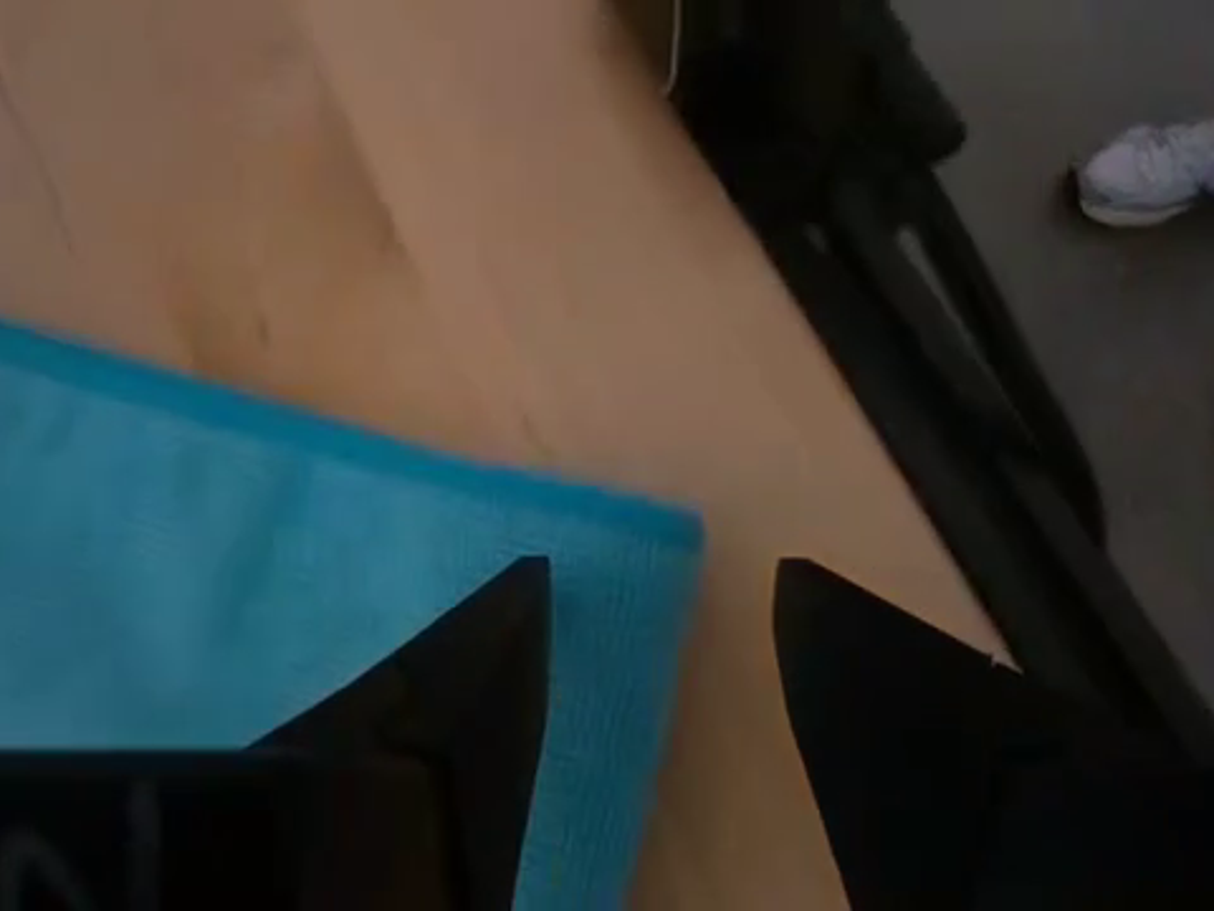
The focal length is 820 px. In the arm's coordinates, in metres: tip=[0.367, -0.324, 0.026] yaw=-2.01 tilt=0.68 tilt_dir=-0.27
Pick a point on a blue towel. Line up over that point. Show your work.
Blue towel: at (117, 555)
Going straight down, the gripper lands at: (685, 621)
Offset right in the picture ≈ -0.098 m
Offset up in the picture ≈ 0.013 m
Picture right, in the arm's axes = (cos(yaw), sin(yaw)) = (cos(-2.01), sin(-2.01)) = (-0.425, -0.905)
Picture up, in the arm's axes = (-sin(yaw), cos(yaw)) = (0.905, -0.425)
Move = offset right * picture right + offset up * picture up = -0.098 * (-0.425, -0.905) + 0.013 * (0.905, -0.425) = (0.053, 0.083) m
New position = tip + move = (0.367, -0.324) + (0.053, 0.083) = (0.420, -0.241) m
Length of the move = sqrt(0.053^2 + 0.083^2) = 0.098 m
Already lined up (within 0.02 m)? 0.098 >= 0.02, so no
